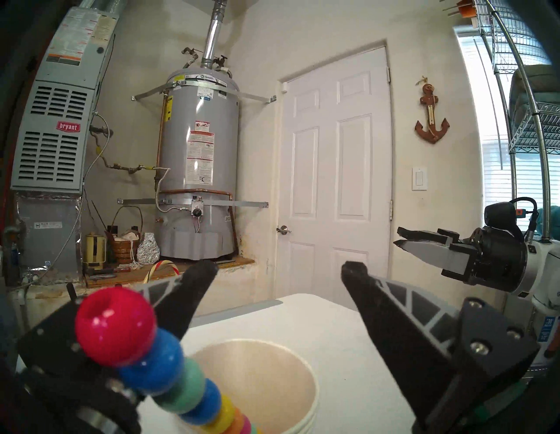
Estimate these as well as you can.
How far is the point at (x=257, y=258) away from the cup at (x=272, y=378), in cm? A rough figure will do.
About 161 centimeters.
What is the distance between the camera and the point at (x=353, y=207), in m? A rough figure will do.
About 1.25 meters.
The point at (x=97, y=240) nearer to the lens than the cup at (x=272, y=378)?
No.
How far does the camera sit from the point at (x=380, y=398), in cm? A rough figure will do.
About 22 centimeters.
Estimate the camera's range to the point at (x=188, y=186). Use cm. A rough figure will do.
About 144 centimeters.
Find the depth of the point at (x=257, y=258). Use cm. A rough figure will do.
About 172 centimeters.
